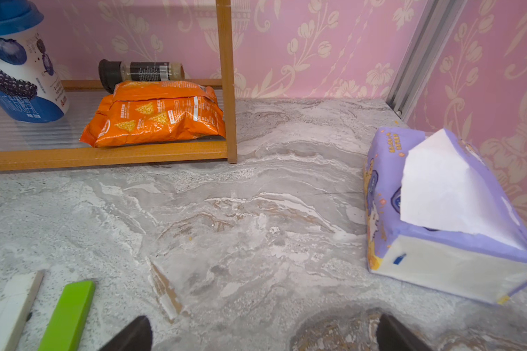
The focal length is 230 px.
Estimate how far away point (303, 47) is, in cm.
38.5
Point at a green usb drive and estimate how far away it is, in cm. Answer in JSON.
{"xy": [58, 345], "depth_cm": 14.5}
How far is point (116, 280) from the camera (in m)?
0.183
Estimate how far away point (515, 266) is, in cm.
15.0
